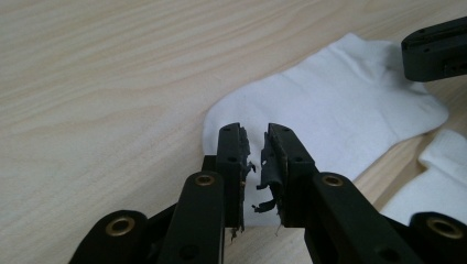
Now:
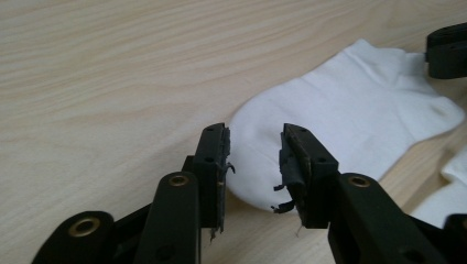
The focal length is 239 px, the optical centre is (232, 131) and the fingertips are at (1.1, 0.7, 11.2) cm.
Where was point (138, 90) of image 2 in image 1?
[101, 96]
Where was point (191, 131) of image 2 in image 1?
[158, 135]
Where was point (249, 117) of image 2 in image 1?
[222, 116]
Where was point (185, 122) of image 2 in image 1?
[151, 126]
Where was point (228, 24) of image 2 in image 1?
[197, 20]
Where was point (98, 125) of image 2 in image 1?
[60, 136]
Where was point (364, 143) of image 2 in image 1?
[344, 141]
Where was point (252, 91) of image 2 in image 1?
[223, 89]
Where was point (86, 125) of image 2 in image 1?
[47, 137]
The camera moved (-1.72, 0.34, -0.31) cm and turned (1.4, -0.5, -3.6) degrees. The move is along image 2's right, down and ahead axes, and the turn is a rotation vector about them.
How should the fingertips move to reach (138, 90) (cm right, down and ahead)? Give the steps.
Match in image 1: (101, 96)
Lens distortion: small
Without the rotation = (101, 96) rotated by (-1.4, 0.5, 3.6) degrees = (106, 94)
Disparity in x = 106 - 138 = -32 px
Pixels from centre = 106 - 232 = -126 px
Depth = (focal length · move right - pixels from centre · move ahead) / disparity = (239 · (-1.72) - (-126) · (-0.31)) / (-32) = (-411.08 - 39.06) / (-32) = -450.14 / (-32) = 14.1 cm
Right of the camera = (x - centre x) · depth / focal length = (138 - 232) · 14.1 / 239 = -5.5 cm
Down from the camera = (y - centre y) · depth / focal length = (90 - 131) · 14.1 / 239 = -2.4 cm
From the fingertips = (right, down, depth) - fingertips = (-5.5, -2.4, 14.1) - (1.1, 0.7, 11.2) = (-6.6, -3.1, 2.9) cm
Is that point where the fingertips would close? no
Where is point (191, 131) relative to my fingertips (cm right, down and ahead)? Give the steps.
Match in image 1: (158, 135)
Lens distortion: small
Without the rotation = (158, 135) rotated by (-1.4, 0.5, 3.6) degrees = (160, 136)
Disparity in x = 160 - 191 = -31 px
Pixels from centre = 160 - 232 = -72 px
Depth = (focal length · move right - pixels from centre · move ahead) / disparity = (239 · (-1.72) - (-72) · (-0.31)) / (-31) = (-411.08 - 22.32) / (-31) = -433.4 / (-31) = 14.0 cm
Right of the camera = (x - centre x) · depth / focal length = (191 - 232) · 14.0 / 239 = -2.4 cm
Down from the camera = (y - centre y) · depth / focal length = (131 - 131) · 14.0 / 239 = 0.0 cm
From the fingertips = (right, down, depth) - fingertips = (-2.4, 0.0, 14.0) - (1.1, 0.7, 11.2) = (-3.5, -0.7, 2.8) cm
Is that point where the fingertips would close? no
